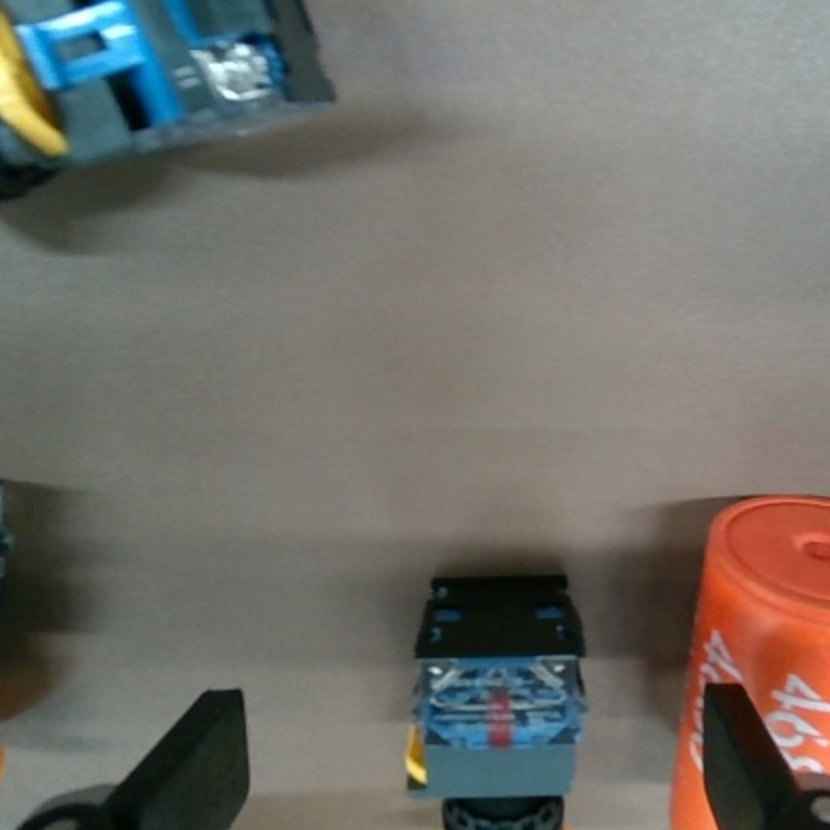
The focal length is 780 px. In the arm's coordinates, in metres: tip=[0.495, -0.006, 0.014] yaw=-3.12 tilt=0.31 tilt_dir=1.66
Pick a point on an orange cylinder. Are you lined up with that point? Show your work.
Orange cylinder: at (823, 593)
Where the gripper would land: (479, 703)
Error right in the picture ≈ 0.066 m
Error up in the picture ≈ 0.033 m
Picture right, in the arm's axes = (cos(yaw), sin(yaw)) = (cos(-3.12), sin(-3.12)) = (-1.000, -0.022)
Picture up, in the arm's axes = (-sin(yaw), cos(yaw)) = (0.022, -1.000)
Move = error right × picture right + error up × picture up = 0.066 × (-1.000, -0.022) + 0.033 × (0.022, -1.000) = (-0.065, -0.034) m
Goal = tip + move = (0.495, -0.006) + (-0.065, -0.034) = (0.430, -0.040) m
Distance to move = √((-0.065)² + (-0.034)²) = 0.073 m
Lined up (within 0.02 m)? 0.073 ≥ 0.02, so no
